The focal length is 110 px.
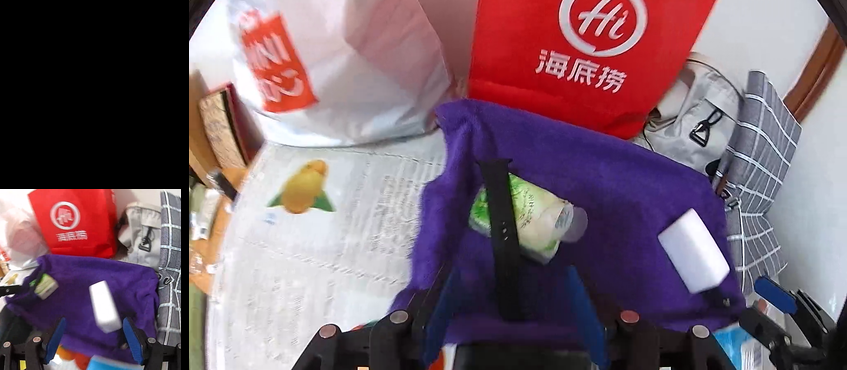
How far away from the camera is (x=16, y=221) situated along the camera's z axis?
27.4cm

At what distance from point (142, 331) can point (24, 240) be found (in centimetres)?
40.8

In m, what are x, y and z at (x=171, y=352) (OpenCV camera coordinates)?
(0.062, 0.054, 0.051)

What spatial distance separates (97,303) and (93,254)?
0.611ft

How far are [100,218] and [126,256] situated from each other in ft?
0.504

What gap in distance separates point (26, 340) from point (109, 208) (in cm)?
37.4

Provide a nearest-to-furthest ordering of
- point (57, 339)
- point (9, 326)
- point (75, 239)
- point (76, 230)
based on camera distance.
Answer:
point (57, 339) → point (9, 326) → point (76, 230) → point (75, 239)

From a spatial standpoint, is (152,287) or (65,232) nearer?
(152,287)

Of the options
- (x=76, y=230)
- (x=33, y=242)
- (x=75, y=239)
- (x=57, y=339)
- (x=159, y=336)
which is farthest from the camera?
(x=33, y=242)

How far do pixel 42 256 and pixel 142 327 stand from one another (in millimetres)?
352

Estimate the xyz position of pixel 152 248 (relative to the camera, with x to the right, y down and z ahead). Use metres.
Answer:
(0.148, -0.079, 0.225)

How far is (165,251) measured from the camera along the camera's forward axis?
6.39 inches

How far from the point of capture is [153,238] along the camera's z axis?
0.217m

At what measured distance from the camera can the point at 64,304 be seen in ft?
0.791

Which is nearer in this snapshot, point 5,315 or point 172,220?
point 172,220

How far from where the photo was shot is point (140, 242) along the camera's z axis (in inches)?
9.57

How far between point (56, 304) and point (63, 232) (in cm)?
20.4

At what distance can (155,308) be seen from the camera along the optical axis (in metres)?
0.167

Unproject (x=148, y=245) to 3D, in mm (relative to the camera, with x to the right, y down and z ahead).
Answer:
(140, -87, 229)

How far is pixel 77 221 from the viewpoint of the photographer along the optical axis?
25.7cm

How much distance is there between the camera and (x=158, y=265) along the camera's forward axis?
235mm

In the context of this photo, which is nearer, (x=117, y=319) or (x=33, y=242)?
(x=117, y=319)

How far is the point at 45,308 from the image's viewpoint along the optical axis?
0.797ft
